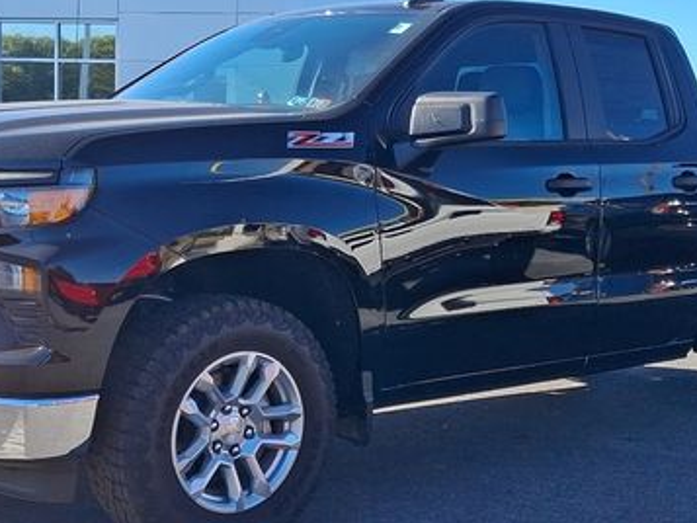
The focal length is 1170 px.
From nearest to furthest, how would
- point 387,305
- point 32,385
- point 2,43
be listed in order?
1. point 32,385
2. point 387,305
3. point 2,43

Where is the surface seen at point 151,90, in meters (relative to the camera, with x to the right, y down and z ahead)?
(-0.89, -0.77, 5.24)

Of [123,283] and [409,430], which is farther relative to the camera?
[409,430]

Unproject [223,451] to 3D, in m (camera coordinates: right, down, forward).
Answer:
(-0.42, 0.65, 3.95)

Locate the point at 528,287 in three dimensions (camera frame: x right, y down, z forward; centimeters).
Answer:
(73, 11, 477)

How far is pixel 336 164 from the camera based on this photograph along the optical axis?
4.14 metres

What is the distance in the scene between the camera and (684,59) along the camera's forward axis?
19.3 feet

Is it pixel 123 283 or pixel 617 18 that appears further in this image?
pixel 617 18

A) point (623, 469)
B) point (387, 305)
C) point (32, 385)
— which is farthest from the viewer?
point (623, 469)

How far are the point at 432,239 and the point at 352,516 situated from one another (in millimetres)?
1115

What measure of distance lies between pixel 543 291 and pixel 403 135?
0.97 metres

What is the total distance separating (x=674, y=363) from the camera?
322 inches

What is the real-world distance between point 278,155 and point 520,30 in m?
1.56

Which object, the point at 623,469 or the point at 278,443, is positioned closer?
the point at 278,443

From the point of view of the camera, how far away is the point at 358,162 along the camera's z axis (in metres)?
4.20

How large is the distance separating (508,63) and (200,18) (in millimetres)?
17692

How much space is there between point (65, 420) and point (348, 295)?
3.86 feet

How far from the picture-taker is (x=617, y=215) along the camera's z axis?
5129 mm

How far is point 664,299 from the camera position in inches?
213

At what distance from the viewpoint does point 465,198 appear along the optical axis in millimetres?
4494

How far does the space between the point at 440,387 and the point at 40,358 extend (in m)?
1.73

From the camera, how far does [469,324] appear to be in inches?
180

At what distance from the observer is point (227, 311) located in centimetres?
388
